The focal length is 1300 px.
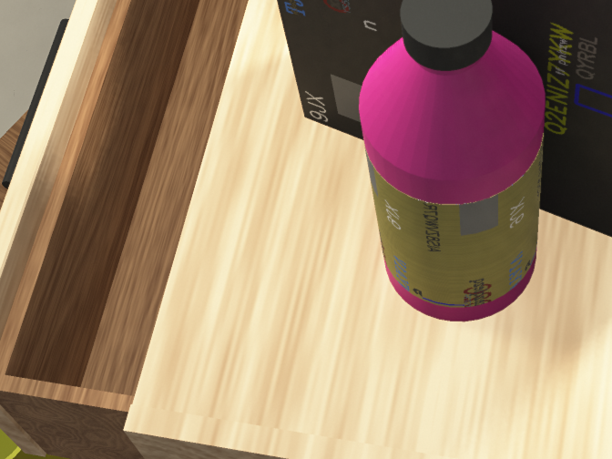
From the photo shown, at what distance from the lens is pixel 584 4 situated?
44.5 cm

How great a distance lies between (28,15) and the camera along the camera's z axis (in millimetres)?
2216

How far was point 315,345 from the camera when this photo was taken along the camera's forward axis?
0.57 meters

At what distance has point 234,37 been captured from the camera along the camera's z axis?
819 millimetres

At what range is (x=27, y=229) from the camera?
0.64m

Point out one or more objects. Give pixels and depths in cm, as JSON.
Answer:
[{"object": "bottle", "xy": [454, 159], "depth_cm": 45.2}]

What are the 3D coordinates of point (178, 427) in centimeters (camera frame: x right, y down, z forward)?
(-5.5, 8.5, 55.6)

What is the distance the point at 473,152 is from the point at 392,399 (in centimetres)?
14.2

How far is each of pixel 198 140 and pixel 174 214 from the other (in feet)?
0.17

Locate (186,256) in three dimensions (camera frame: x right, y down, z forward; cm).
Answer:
(-5.5, 1.2, 59.6)

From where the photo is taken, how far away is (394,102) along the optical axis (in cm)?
45.3

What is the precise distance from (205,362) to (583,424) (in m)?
0.16

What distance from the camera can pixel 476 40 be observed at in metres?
0.42

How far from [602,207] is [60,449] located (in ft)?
1.04

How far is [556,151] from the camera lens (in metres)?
0.53
